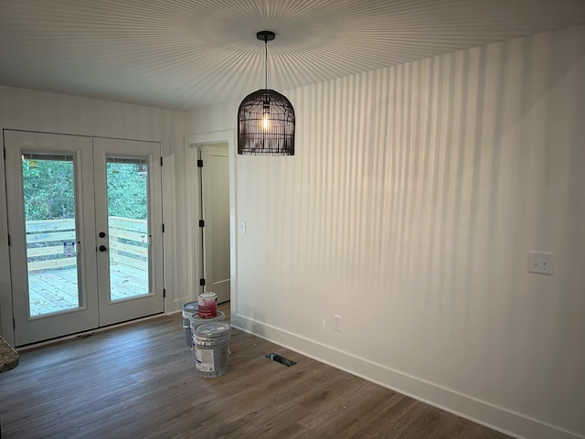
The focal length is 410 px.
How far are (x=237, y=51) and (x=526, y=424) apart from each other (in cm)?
303

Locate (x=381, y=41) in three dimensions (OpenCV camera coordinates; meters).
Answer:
(0.55, -1.10, 2.55)

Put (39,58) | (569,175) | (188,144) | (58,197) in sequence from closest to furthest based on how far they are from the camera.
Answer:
(569,175) < (39,58) < (58,197) < (188,144)

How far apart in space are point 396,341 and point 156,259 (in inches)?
118

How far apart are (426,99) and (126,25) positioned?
1991 millimetres

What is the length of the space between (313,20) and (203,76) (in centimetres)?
144

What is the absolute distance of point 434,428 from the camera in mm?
2727

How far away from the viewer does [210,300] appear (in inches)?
149

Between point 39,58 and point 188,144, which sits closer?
point 39,58

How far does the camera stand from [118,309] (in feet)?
15.2

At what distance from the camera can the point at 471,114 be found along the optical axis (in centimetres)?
273

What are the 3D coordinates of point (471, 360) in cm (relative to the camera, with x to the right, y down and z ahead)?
(122, 96, 283)

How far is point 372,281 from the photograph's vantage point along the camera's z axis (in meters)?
3.34

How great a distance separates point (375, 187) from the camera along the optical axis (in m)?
3.27

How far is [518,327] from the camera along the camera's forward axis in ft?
8.57

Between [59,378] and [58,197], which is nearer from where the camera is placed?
[59,378]

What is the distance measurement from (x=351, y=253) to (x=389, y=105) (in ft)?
4.00

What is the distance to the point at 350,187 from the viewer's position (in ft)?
11.3

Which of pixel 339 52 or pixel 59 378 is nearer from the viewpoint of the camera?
pixel 339 52

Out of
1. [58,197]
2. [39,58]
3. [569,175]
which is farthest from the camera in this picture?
[58,197]

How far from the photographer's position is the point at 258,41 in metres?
2.55

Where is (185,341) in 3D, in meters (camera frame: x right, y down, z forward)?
(-1.07, 1.21, 4.11)

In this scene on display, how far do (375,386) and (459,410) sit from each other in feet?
2.10
